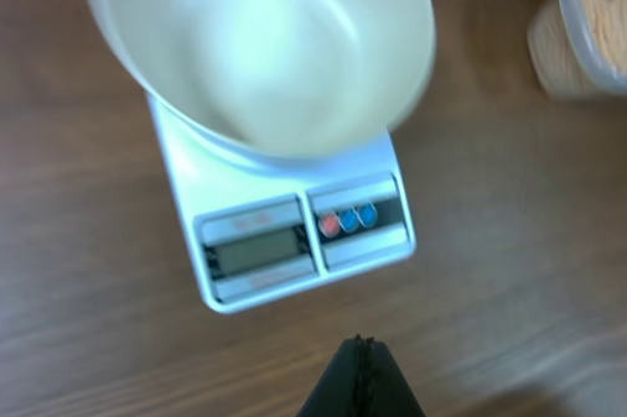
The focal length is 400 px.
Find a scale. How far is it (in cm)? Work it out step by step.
Location: (295, 224)
Edges: (178, 207), (393, 150)
Size in pixels = √((393 − 178)² + (207 − 150)²) = 222 px
Physical size ≈ 15.1 cm
Distance from the camera = focal length × physical size / size in pixels = 400 × 15.1 / 222 = 27.2 cm
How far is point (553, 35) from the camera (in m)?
0.34
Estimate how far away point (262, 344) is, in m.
0.27
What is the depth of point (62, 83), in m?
0.25
